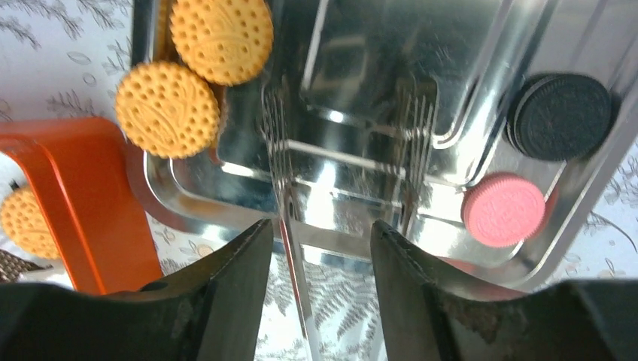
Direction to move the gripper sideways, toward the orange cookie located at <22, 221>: left.
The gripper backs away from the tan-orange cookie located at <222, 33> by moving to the right.
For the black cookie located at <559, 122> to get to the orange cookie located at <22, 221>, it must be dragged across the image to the left.
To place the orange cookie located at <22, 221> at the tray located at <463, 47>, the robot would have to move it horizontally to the right in the image.
